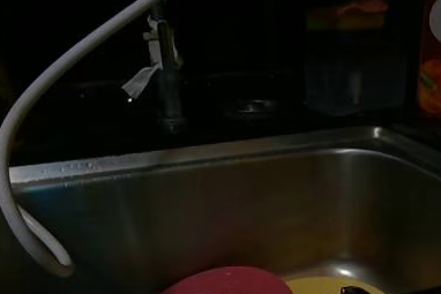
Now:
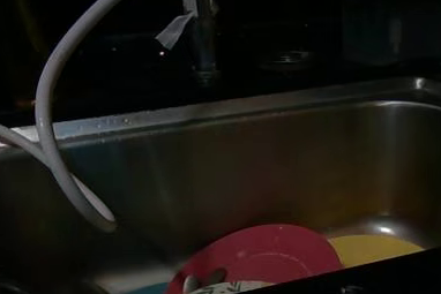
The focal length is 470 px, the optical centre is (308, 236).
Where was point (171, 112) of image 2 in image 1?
[135, 157]
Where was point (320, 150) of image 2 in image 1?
[281, 195]
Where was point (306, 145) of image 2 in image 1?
[267, 190]
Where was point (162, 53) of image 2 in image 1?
[129, 100]
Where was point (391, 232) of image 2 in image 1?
[350, 274]
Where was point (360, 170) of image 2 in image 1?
[321, 214]
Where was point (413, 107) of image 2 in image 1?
[370, 156]
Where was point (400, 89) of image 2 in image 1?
[358, 138]
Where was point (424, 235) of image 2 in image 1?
[381, 278]
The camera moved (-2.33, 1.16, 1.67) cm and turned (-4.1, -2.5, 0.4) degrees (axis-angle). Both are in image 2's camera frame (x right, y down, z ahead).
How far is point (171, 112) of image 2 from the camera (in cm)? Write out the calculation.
In image 1: (135, 157)
Lens distortion: small
With the camera's turn undone = (135, 157) rotated by (4.1, 2.5, -0.4) degrees = (155, 125)
Shift in x = 155 - 171 = -16 px
Pixels from centre = 155 - 308 = -153 px
Depth = (focal length · move right - pixels from centre · move ahead) / shift = (470 · (-2.33) - (-153) · 1.67) / (-16) = (-1095.1 - (-255.51)) / (-16) = -839.59 / (-16) = 52.5 cm
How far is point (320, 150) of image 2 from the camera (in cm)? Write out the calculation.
In image 1: (281, 195)
Lens distortion: small
With the camera's turn undone = (281, 195) rotated by (4.1, 2.5, -0.4) degrees = (301, 161)
Shift in x = 301 - 320 = -19 px
Pixels from centre = 301 - 308 = -7 px
Depth = (focal length · move right - pixels from centre · move ahead) / shift = (470 · (-2.33) - (-7) · 1.67) / (-19) = (-1095.1 - (-11.69)) / (-19) = -1083.41 / (-19) = 57.0 cm
